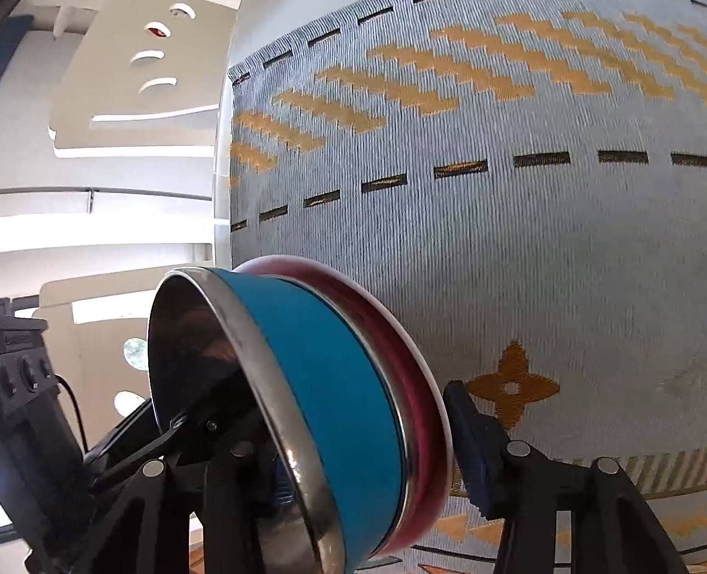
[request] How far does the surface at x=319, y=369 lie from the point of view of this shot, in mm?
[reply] about 67 millimeters
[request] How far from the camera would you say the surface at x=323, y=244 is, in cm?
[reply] about 16.7 centimeters
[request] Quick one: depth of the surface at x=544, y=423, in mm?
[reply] about 110 millimeters
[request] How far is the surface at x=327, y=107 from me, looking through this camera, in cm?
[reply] about 16.0 centimeters
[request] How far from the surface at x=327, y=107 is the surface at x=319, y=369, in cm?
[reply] about 15.4 centimeters
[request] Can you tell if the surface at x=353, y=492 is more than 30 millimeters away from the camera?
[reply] yes
